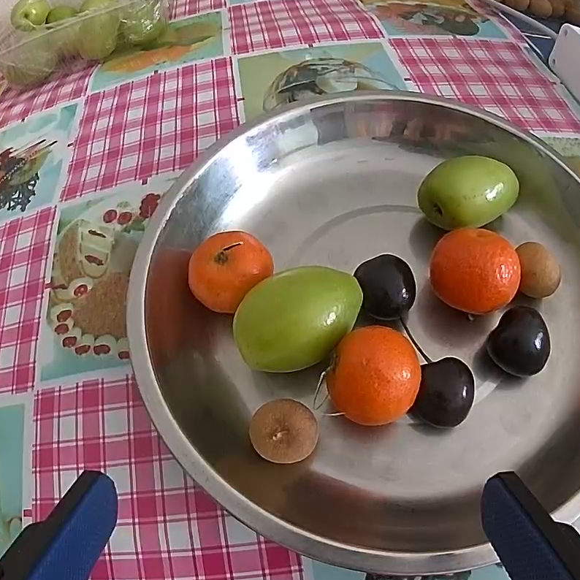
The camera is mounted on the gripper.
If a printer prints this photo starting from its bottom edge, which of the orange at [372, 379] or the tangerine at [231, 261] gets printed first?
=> the orange
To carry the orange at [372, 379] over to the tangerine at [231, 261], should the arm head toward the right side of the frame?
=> no
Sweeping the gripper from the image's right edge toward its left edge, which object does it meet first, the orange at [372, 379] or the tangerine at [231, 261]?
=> the orange
